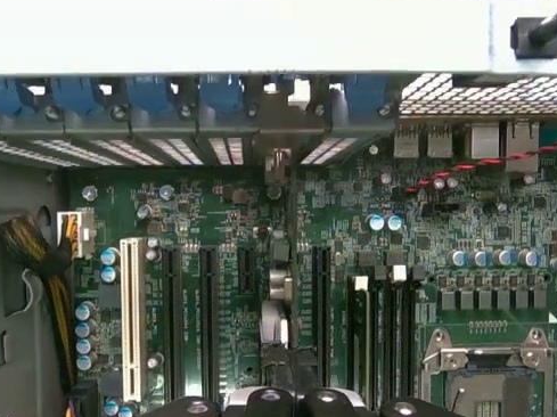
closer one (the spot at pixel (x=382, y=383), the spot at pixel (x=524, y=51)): The spot at pixel (x=524, y=51)
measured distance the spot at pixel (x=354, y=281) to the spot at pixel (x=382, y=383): 0.065 meters
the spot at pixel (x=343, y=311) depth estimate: 0.248 meters
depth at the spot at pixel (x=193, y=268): 0.243 meters
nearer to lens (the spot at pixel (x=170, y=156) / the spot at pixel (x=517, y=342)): The spot at pixel (x=170, y=156)
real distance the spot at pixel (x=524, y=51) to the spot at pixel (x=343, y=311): 0.173 meters
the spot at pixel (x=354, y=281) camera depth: 0.231 meters
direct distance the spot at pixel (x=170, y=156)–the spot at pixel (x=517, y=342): 0.216 meters
